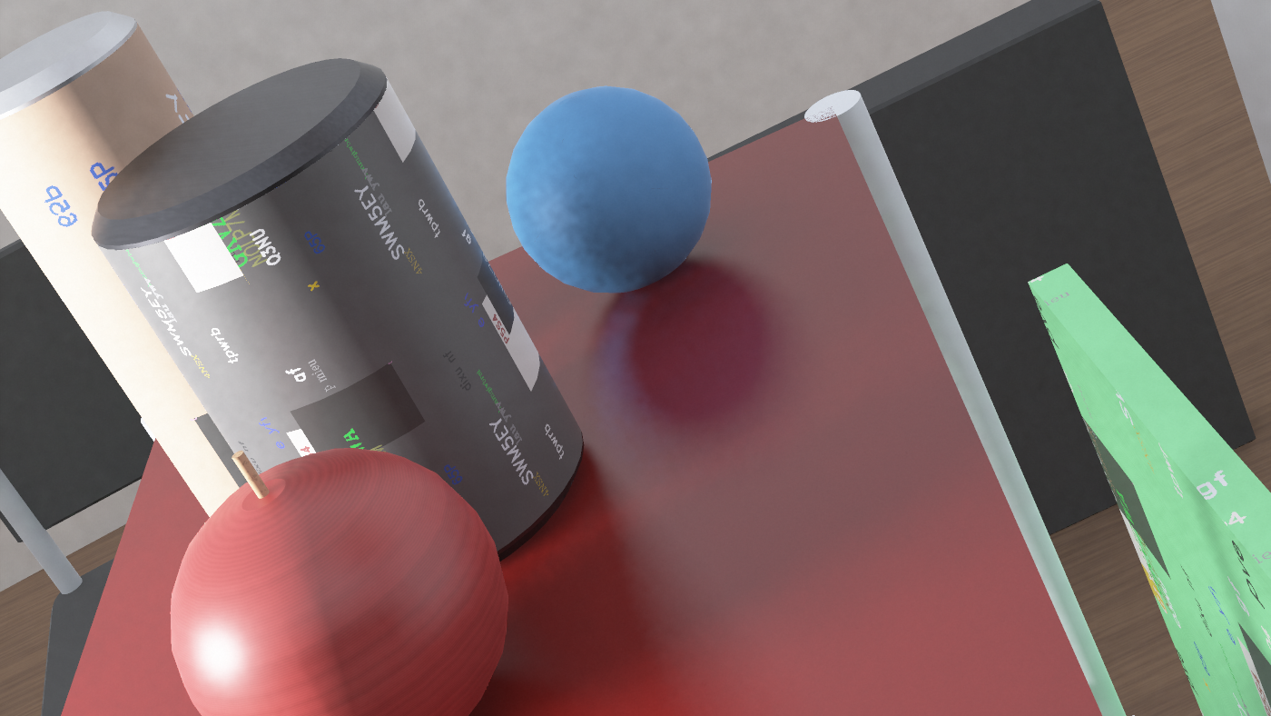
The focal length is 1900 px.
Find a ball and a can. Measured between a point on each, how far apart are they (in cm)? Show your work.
Ball: at (608, 189), depth ≈ 49.7 cm
Can: at (338, 294), depth ≈ 40.4 cm
Difference in the image plane ≈ 6.4 cm
Depth difference = 49.7 − 40.4 = 9.3 cm
Total distance = √(difference in the image plane² + depth difference²) = √(6.4² + 9.3²) = 11.3 cm
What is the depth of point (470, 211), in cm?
342.7
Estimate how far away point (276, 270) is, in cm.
39.8
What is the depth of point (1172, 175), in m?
2.878
